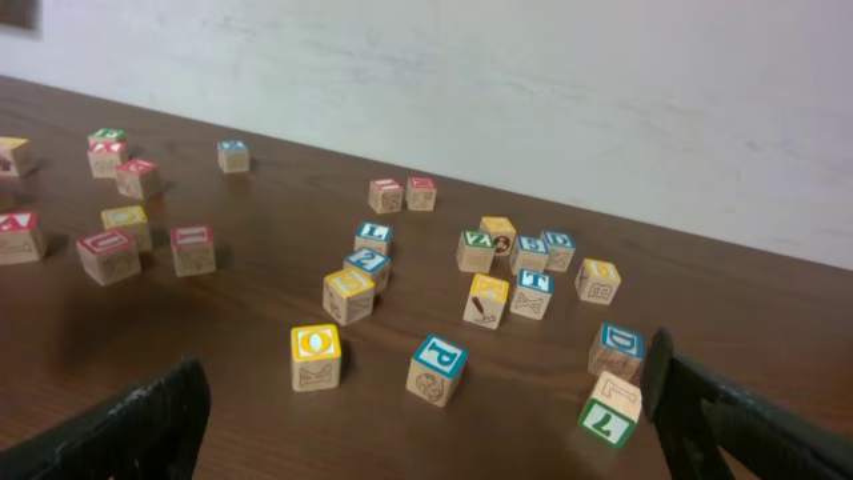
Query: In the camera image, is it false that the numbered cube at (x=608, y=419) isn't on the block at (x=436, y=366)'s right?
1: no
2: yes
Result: 2
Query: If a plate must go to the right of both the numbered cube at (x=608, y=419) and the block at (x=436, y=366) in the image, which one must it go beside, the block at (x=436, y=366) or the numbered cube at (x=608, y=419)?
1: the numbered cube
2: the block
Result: 1
